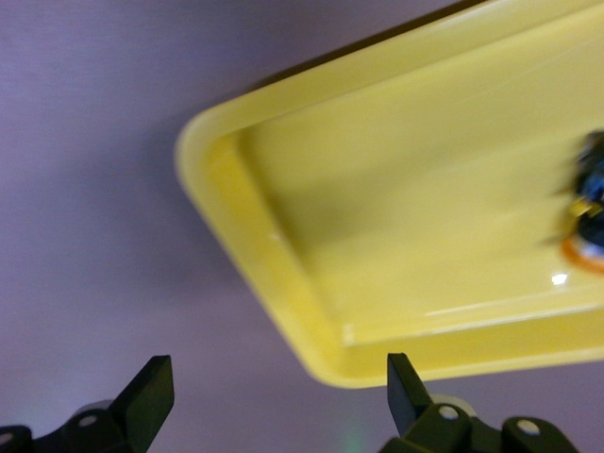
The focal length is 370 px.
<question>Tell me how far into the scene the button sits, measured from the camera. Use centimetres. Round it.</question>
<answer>21</answer>
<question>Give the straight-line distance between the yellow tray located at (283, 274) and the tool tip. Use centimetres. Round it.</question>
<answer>10</answer>
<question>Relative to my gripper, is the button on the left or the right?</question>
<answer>right</answer>
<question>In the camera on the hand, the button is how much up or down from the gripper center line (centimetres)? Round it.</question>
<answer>up: 6</answer>
